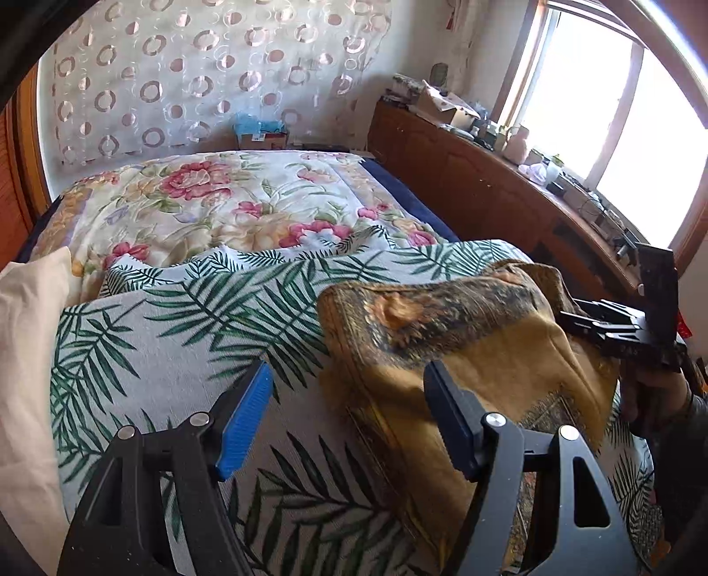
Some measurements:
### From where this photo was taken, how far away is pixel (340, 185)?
88.7 cm

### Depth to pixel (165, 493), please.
8.5 cm

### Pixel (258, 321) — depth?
16.6 cm

